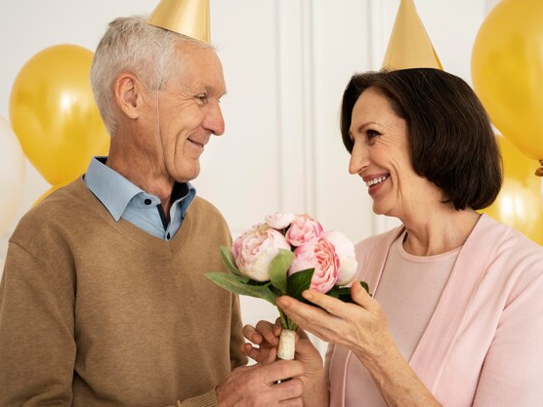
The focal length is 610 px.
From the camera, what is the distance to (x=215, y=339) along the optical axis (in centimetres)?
172

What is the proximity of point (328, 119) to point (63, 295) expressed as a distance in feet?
7.01

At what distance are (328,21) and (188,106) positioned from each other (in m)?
1.89

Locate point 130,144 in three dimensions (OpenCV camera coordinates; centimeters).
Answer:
(-39, -16, 169)

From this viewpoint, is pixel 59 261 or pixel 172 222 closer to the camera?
pixel 59 261

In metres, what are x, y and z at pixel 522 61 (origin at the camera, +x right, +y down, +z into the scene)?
(0.90, -0.51, 2.17)

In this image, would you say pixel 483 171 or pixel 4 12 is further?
pixel 4 12

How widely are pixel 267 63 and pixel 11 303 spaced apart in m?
2.22

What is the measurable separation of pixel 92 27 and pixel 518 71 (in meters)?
2.12

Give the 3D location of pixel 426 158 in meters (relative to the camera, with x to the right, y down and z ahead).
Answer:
(0.42, -0.12, 1.63)

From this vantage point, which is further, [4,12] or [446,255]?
[4,12]

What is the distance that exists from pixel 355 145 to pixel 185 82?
52 centimetres

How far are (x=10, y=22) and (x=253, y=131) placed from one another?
1.37m

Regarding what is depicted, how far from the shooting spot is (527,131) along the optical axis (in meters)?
2.25

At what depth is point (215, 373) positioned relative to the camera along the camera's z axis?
171 cm

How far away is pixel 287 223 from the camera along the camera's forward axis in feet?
4.08

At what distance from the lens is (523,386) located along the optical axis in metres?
1.36

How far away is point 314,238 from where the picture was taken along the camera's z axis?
1.22 metres

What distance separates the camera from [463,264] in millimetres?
1549

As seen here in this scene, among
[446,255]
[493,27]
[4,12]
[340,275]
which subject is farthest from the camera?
[4,12]

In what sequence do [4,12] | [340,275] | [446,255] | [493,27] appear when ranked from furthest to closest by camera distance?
[4,12] > [493,27] > [446,255] > [340,275]

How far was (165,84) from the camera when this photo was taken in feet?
5.44

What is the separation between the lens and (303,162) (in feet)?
10.8
